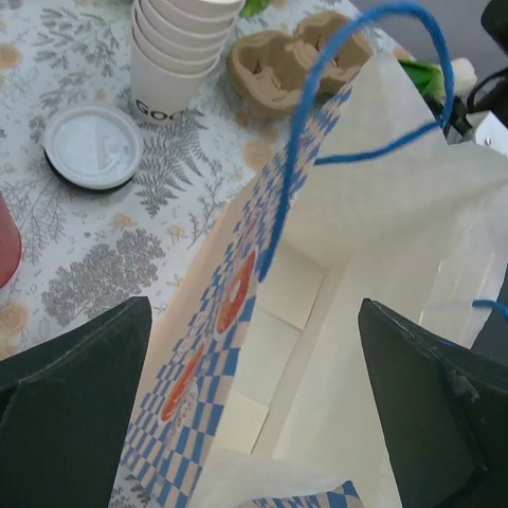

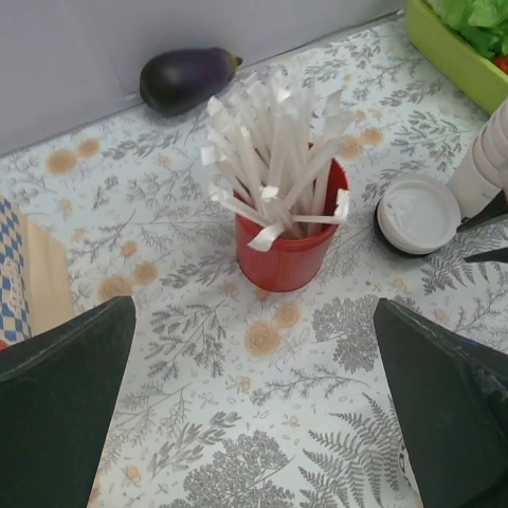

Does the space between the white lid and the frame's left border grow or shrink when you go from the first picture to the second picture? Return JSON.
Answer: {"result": "grow"}
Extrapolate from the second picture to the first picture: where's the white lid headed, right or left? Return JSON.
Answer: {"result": "left"}
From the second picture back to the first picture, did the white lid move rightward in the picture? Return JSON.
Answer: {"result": "no"}
